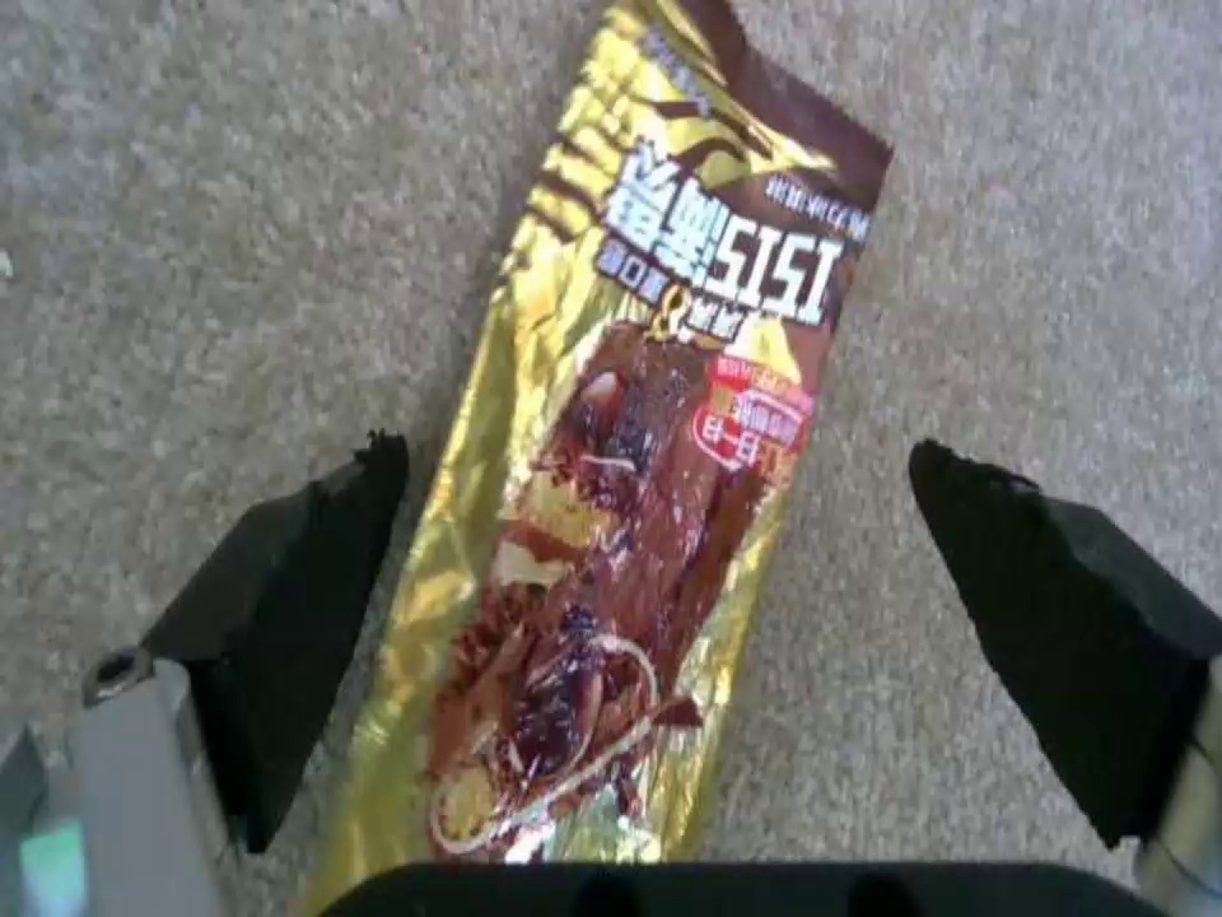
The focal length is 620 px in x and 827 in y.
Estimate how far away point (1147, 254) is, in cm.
20.3
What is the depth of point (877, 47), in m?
0.17
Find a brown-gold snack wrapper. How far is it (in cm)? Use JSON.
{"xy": [541, 724], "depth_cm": 11.6}
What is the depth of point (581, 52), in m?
0.14
